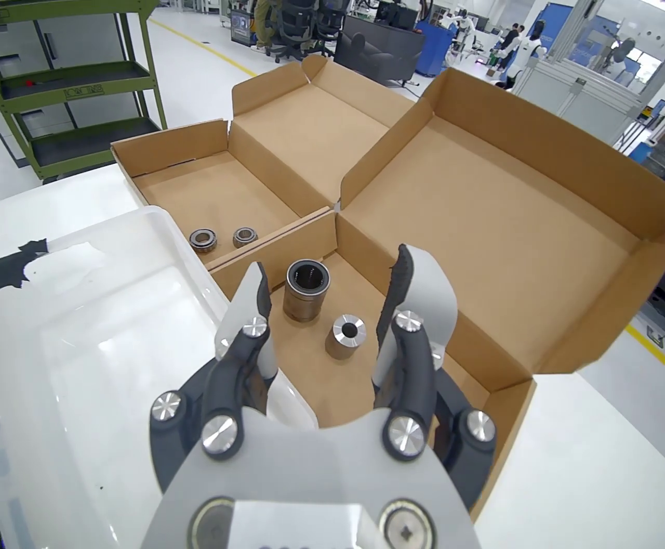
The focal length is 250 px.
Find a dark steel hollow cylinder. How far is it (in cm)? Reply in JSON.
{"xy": [306, 292], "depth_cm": 26.8}
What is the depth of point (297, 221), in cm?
33.5
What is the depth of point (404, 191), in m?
0.336
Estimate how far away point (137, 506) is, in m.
0.195
